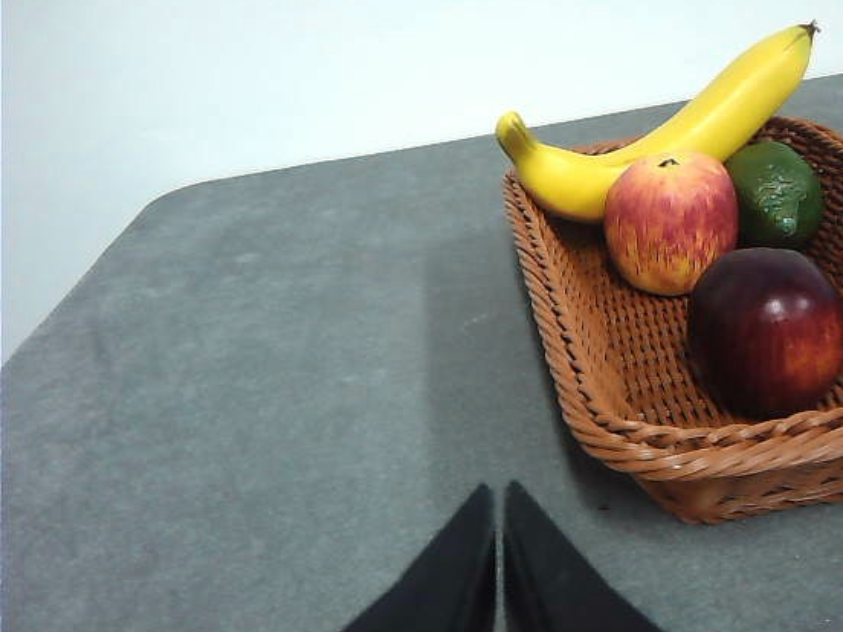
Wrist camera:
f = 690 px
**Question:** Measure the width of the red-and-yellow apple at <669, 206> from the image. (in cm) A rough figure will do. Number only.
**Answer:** 7

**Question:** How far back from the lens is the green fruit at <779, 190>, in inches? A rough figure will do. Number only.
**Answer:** 14

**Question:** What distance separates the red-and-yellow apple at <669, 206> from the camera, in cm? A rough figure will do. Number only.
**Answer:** 34

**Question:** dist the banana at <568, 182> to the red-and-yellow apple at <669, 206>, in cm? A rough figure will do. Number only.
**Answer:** 7

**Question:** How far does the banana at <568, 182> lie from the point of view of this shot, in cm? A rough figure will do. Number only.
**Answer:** 39

